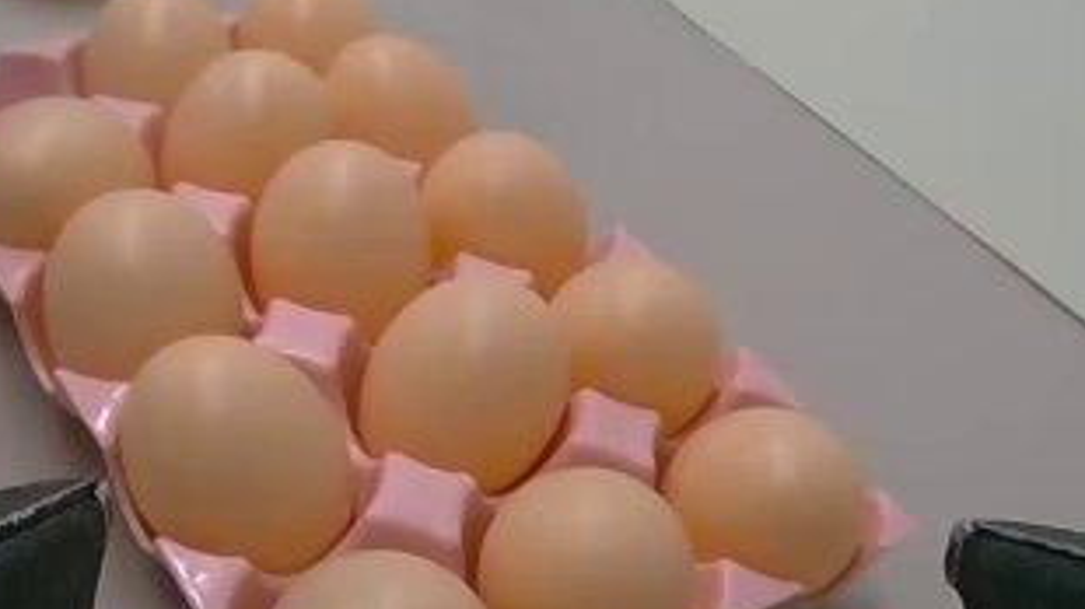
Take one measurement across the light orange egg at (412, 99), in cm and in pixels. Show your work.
Actual span ≈ 3.9 cm
Edge pixels: (331, 70), (475, 123)
Span in pixels = √((475 - 331)² + (123 - 70)²) = 153 px
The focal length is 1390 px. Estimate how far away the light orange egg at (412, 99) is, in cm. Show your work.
Distance from the camera = focal length × actual span / span in pixels = 1390 × 3.9 / 153 = 35.4 cm
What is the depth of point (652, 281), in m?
0.295
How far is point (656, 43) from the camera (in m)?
0.485
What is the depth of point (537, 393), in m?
0.271
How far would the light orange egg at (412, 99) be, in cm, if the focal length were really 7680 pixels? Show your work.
Distance from the camera = focal length × actual span / span in pixels = 7680 × 3.9 / 153 = 195.8 cm
